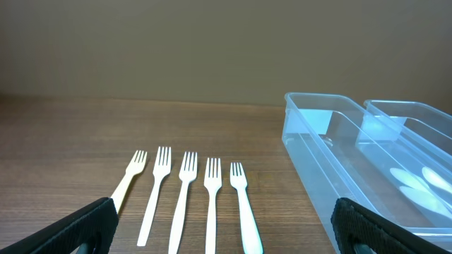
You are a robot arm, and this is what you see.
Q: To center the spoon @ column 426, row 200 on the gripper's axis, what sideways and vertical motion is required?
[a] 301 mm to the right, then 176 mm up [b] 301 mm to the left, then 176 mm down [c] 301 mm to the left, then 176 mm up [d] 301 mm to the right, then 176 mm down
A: d
